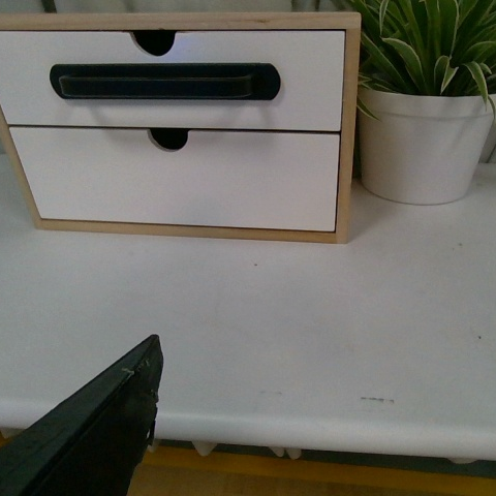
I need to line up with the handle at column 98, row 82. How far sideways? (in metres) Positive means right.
-0.166
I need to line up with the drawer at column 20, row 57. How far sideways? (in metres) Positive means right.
-0.246
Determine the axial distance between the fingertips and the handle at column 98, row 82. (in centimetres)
28.4
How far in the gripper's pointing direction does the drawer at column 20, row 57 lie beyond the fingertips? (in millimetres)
318
